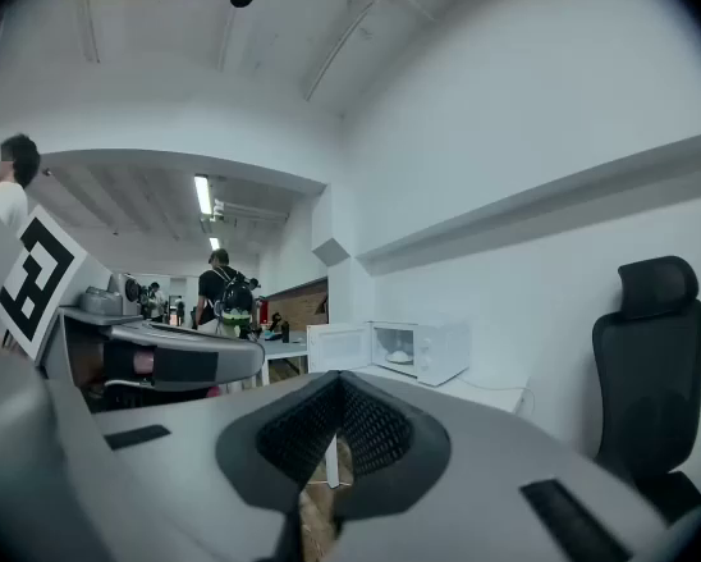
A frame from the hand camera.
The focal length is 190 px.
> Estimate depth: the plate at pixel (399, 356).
It's 36.9 inches away.
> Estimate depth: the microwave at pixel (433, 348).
It's 27.9 inches away.
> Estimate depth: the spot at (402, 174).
It's 42.2 inches away.
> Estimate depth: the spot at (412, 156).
It's 39.2 inches away.
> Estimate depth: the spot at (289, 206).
It's 137.8 inches away.
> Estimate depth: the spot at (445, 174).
It's 32.5 inches away.
